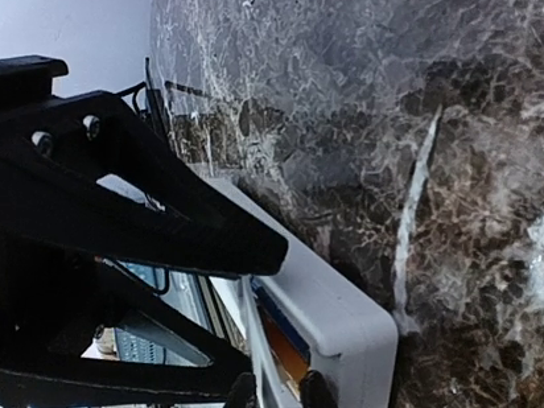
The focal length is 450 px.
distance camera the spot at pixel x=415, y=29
82 mm

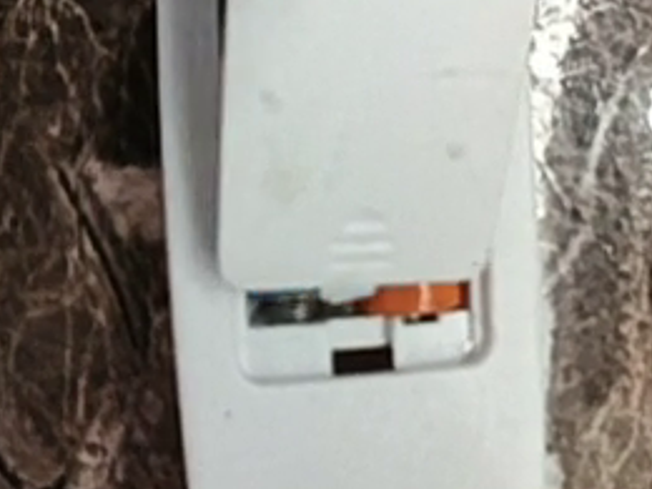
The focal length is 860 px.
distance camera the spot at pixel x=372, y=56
62 mm

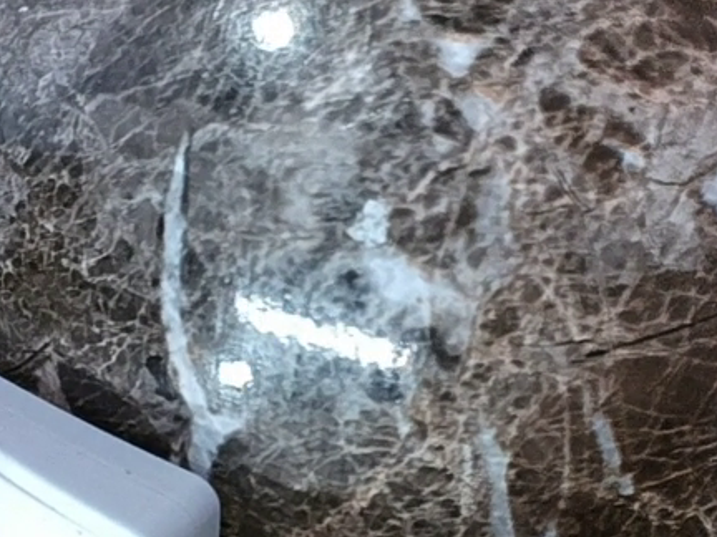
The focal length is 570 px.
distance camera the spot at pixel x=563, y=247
67 mm

